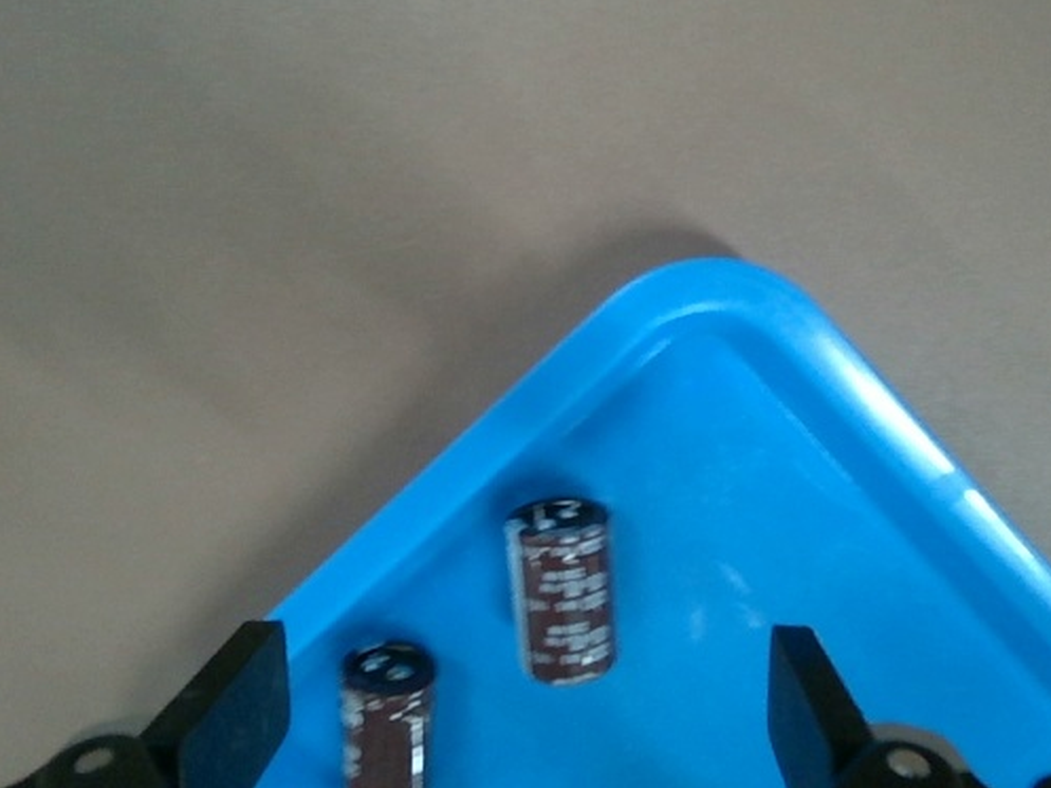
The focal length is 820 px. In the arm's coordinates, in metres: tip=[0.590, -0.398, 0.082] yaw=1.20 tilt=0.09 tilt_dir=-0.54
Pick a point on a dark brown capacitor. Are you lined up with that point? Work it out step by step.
Dark brown capacitor: pixel (557, 535)
Going straight down, the gripper lands at: (545, 550)
Error right in the picture ≈ 0.003 m
Error up in the picture ≈ 0.003 m
Picture right, in the arm's axes = (cos(yaw), sin(yaw)) = (cos(1.20), sin(1.20)) = (0.362, 0.932)
Picture up, in the arm's axes = (-sin(yaw), cos(yaw)) = (-0.932, 0.362)
Move = error right × picture right + error up × picture up = 0.003 × (0.362, 0.932) + 0.003 × (-0.932, 0.362) = (-0.002, 0.004) m
Goal = tip + move = (0.590, -0.398) + (-0.002, 0.004) = (0.588, -0.394) m
Length of the move = √((-0.002)² + 0.004²) = 0.004 m
Lined up (within 0.02 m)? 0.004 < 0.02, so yes
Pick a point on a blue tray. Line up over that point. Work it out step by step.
Blue tray: pixel (768, 478)
Going straight down, the gripper lands at: (545, 550)
Error right in the picture ≈ 0.066 m
Error up in the picture ≈ 0.011 m
Picture right, in the arm's axes = (cos(yaw), sin(yaw)) = (cos(1.20), sin(1.20)) = (0.362, 0.932)
Picture up, in the arm's axes = (-sin(yaw), cos(yaw)) = (-0.932, 0.362)
Move = error right × picture right + error up × picture up = 0.066 × (0.362, 0.932) + 0.011 × (-0.932, 0.362) = (0.014, 0.065) m
Goal = tip + move = (0.590, -0.398) + (0.014, 0.065) = (0.604, -0.333) m
Length of the move = √(0.014² + 0.065²) = 0.066 m
Already lined up (within 0.02 m)? 0.066 ≥ 0.02, so no
